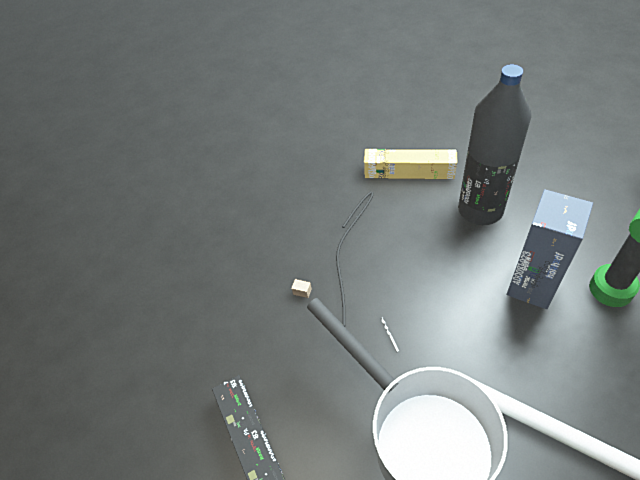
**quick check: the block at x=301, y=288 or the spot at x=419, y=420 closer to cam?**
the spot at x=419, y=420

**Hey, which is nearer the camera, the spot at x=258, y=406 or the spot at x=496, y=435?**
the spot at x=496, y=435

**Compared with the spot at x=608, y=38, is the bottle at x=494, y=149 farther from the camera?**
no

**Depth check: which is nearer the camera, the pot at x=428, y=418 or the spot at x=163, y=128?**
the pot at x=428, y=418

**In this picture, how far from the camera is the spot at x=399, y=384? A rough figure will do. Write numbers in words.**
seventy-two centimetres

**Quick one: depth of the spot at x=514, y=227? A rough figure will do. Write numbers in words.**
ninety-seven centimetres

